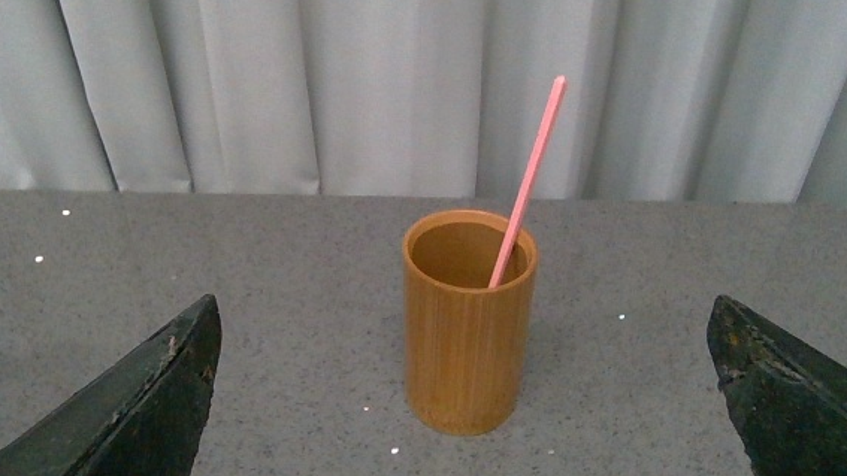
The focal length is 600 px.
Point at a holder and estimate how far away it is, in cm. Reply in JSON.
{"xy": [468, 336], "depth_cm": 34.8}
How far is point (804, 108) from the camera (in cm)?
59.1
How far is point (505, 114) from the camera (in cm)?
64.0
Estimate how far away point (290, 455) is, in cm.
38.4
